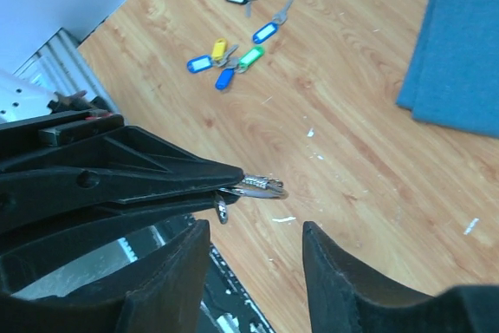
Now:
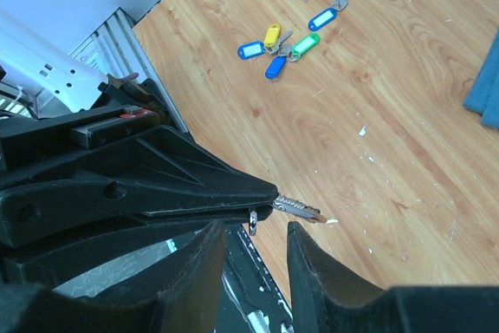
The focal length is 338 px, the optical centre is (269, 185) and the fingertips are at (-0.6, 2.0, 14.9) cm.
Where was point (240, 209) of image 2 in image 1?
[210, 191]
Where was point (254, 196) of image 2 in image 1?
[222, 178]
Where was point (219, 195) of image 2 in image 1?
[189, 179]
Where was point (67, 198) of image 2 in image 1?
[43, 185]
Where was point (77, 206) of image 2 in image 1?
[53, 194]
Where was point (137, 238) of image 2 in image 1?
[112, 229]
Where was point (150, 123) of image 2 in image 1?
[116, 123]
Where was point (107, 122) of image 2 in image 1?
[74, 123]
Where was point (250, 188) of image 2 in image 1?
[218, 171]
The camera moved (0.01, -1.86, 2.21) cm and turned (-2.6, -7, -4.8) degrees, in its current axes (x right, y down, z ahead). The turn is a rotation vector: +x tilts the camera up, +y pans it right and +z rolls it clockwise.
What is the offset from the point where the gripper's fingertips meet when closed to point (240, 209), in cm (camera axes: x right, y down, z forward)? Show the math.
Match in image 1: (210, 191)
Lens distortion: small
With the camera's turn undone = (210, 191) rotated by (2.6, 7, 4.8) degrees = (252, 173)
Disparity in y = 173 − 209 = -36 px
Pixels from centre = 173 − 185 = -12 px
Depth = (focal length × move down − pixels from centre × move ahead) / disparity = (338 × (-1.86) − (-12) × 2.21) / (-36) = (-628.68 − (-26.52)) / (-36) = -602.16 / (-36) = 16.7 cm
Right of the camera = (x − centre x) × depth / focal length = (240 − 269) × 16.7 / 338 = -1.4 cm
Down from the camera = (y − centre y) × depth / focal length = (209 − 185) × 16.7 / 338 = 1.2 cm
From the fingertips = (right, down, depth) − fingertips = (-1.4, 1.2, 16.7) − (-0.6, 2.0, 14.9) = (-0.8, -0.8, 1.8) cm
Is that point where the fingertips would close? no
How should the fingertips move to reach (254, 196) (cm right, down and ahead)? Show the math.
Match in image 1: (222, 178)
Lens distortion: small
With the camera's turn undone = (222, 178) rotated by (2.6, 7, 4.8) degrees = (265, 161)
Disparity in y = 161 − 196 = -35 px
Pixels from centre = 161 − 185 = -24 px
Depth = (focal length × move down − pixels from centre × move ahead) / disparity = (338 × (-1.86) − (-24) × 2.21) / (-35) = (-628.68 − (-53.04)) / (-35) = -575.64 / (-35) = 16.4 cm
Right of the camera = (x − centre x) × depth / focal length = (254 − 269) × 16.4 / 338 = -0.7 cm
Down from the camera = (y − centre y) × depth / focal length = (196 − 185) × 16.4 / 338 = 0.5 cm
From the fingertips = (right, down, depth) − fingertips = (-0.7, 0.5, 16.4) − (-0.6, 2.0, 14.9) = (-0.1, -1.5, 1.5) cm
Is that point where the fingertips would close? no
